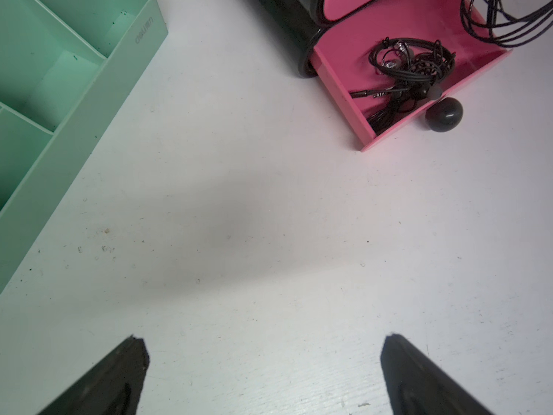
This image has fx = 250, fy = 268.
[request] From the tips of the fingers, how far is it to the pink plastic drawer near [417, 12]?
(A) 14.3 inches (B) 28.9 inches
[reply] A
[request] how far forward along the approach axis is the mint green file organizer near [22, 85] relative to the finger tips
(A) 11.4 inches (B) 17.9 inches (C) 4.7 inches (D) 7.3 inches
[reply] D
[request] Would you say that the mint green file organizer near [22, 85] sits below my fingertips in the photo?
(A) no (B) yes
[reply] A
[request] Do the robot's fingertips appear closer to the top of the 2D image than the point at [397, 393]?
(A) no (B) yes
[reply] B
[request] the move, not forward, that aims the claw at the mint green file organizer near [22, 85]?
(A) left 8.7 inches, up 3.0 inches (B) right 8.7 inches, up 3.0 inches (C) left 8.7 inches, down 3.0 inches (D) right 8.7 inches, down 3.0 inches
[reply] A
